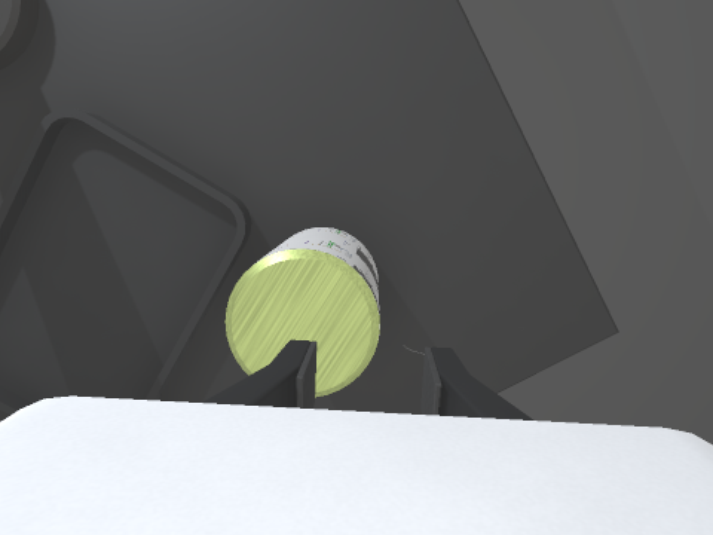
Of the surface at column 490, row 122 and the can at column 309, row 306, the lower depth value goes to the can at column 309, row 306.
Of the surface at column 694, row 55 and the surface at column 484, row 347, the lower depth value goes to the surface at column 484, row 347.
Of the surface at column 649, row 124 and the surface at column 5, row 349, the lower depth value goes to the surface at column 5, row 349.
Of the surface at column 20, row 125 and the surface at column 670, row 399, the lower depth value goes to the surface at column 20, row 125.
